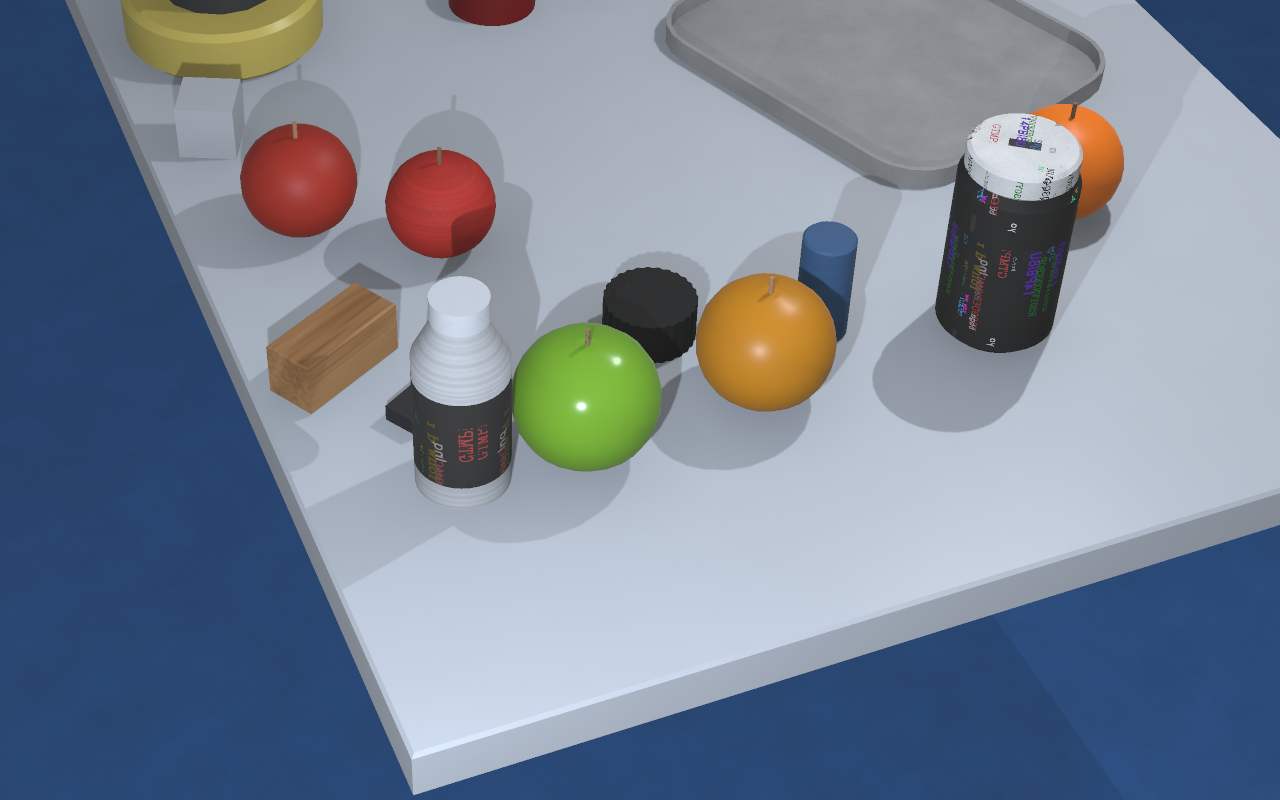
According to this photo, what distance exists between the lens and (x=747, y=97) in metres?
1.42

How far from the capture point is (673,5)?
57.93 inches

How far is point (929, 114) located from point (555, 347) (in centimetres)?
38.1

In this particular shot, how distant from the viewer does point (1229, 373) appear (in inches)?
49.10

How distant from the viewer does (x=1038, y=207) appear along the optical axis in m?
1.18

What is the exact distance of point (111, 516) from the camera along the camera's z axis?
2.20 m

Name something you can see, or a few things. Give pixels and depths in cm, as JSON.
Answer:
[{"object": "tray", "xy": [888, 71], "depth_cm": 144.4}, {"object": "block", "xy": [332, 347], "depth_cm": 118.7}]

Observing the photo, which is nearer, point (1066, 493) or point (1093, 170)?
point (1066, 493)

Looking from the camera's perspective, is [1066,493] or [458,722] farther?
[1066,493]

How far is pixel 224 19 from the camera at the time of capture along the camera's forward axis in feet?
4.60

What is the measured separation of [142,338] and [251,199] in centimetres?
115.4

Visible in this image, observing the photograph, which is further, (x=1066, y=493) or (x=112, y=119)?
(x=112, y=119)

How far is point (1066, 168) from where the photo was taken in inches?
46.33

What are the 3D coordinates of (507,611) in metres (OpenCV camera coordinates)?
(-0.064, 0.102, 1.100)

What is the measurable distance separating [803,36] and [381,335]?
403mm

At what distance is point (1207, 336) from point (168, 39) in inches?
25.30

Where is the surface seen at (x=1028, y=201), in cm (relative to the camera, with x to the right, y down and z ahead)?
(20.1, -10.3, 118.0)

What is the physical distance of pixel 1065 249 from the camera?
1214 mm
